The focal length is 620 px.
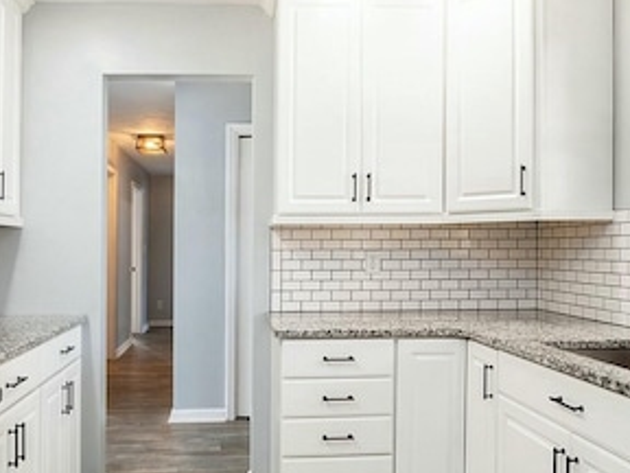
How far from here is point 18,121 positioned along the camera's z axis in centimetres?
293

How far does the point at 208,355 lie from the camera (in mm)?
4553

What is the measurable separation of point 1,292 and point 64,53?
1.22 m

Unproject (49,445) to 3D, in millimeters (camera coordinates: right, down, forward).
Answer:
(-1045, 819, 2356)

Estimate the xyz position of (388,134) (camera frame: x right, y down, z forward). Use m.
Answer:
(0.32, -0.45, 2.84)

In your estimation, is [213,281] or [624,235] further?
[213,281]

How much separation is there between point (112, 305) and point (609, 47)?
5.51 metres

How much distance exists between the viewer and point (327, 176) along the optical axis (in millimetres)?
2808

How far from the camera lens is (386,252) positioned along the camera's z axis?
10.3 ft

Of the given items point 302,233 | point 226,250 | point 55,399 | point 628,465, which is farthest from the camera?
point 226,250

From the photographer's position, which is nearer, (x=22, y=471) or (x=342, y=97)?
(x=22, y=471)

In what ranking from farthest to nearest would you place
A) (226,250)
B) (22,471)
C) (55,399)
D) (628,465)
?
1. (226,250)
2. (55,399)
3. (22,471)
4. (628,465)

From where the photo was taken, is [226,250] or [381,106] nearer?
[381,106]

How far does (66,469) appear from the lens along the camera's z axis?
8.55ft

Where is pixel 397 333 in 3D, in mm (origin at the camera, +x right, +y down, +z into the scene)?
(321, 392, 2544)

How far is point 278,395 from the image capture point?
8.83 feet

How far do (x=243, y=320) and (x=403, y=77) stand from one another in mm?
2313

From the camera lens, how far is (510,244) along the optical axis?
3223 mm

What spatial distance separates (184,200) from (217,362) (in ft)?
4.01

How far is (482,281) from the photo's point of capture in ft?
10.5

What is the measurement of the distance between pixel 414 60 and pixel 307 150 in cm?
63

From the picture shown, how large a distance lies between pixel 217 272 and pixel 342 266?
1757 millimetres

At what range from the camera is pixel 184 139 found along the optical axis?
448 cm
